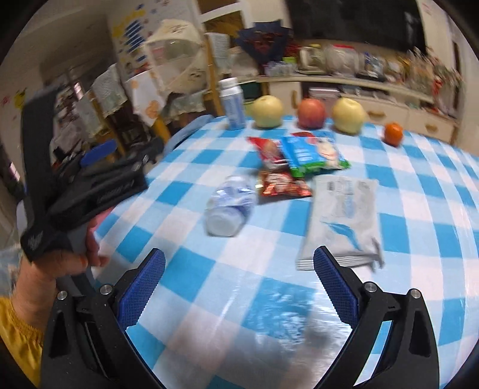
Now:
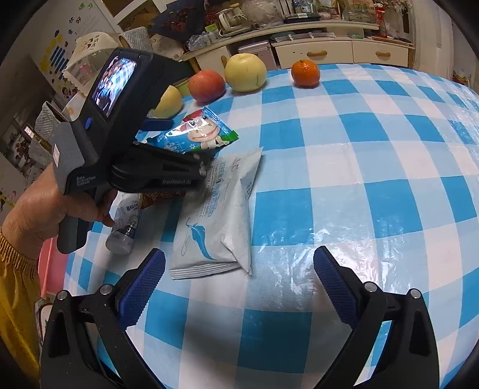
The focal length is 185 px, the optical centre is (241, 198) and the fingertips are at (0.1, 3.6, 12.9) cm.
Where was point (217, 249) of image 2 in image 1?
[367, 242]
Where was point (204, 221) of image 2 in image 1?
[345, 221]
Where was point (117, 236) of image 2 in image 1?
[227, 212]
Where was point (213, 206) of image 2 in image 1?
[351, 211]
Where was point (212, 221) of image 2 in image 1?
[355, 222]
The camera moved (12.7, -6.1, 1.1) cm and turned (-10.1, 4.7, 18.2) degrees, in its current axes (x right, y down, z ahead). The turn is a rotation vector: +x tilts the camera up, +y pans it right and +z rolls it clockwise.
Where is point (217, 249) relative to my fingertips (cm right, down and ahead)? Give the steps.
Same point in image 1: (367, 242)
Lens distortion: too large to triangulate
Depth by eye ≈ 14.0 cm
Right of the camera ≈ -1.9 cm
Down from the camera ≈ 4.0 cm
Offset = (right, down, depth) − fingertips = (-1.9, 4.0, 14.0) − (0.1, 3.6, 12.9) = (-2.0, 0.4, 1.1) cm
Would closing now pinch that exact spot? maybe
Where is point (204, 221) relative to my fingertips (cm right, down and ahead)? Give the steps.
Same point in image 1: (345, 221)
Lens distortion: too large to triangulate
Depth by eye ≈ 16.6 cm
Right of the camera = (x − centre x) × depth ÷ focal length = (204 − 241) × 16.6 ÷ 185 = -3.3 cm
Down from the camera = (y − centre y) × depth ÷ focal length = (221 − 198) × 16.6 ÷ 185 = 2.1 cm
Offset = (right, down, depth) − fingertips = (-3.3, 2.1, 16.6) − (0.1, 3.6, 12.9) = (-3.4, -1.5, 3.7) cm
Would closing now pinch that exact spot? no
